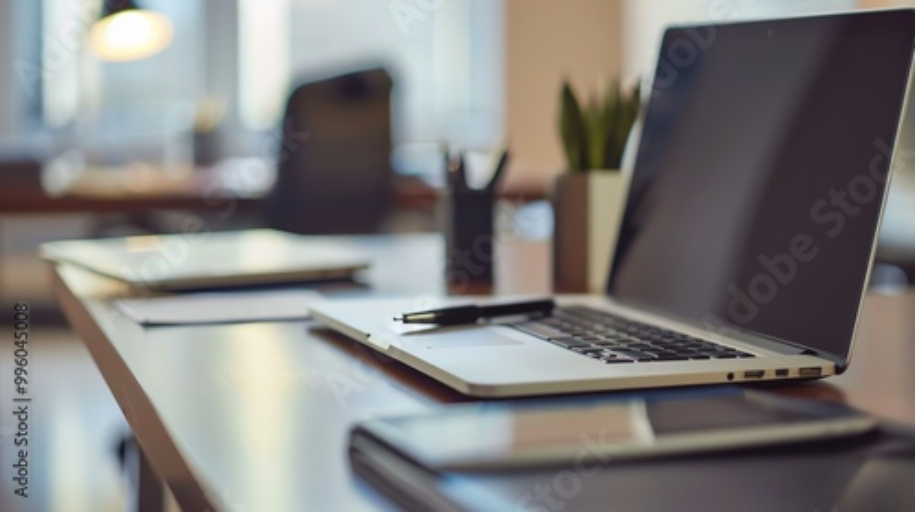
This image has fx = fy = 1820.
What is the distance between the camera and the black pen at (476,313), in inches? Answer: Approximately 51 inches
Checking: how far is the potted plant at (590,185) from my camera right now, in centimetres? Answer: Approximately 165 centimetres
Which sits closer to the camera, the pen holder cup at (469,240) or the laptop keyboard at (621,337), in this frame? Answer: The laptop keyboard
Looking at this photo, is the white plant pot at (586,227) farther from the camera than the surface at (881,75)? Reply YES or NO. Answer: YES
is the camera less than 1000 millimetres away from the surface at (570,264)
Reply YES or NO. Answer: NO
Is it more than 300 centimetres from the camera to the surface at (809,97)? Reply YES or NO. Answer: NO
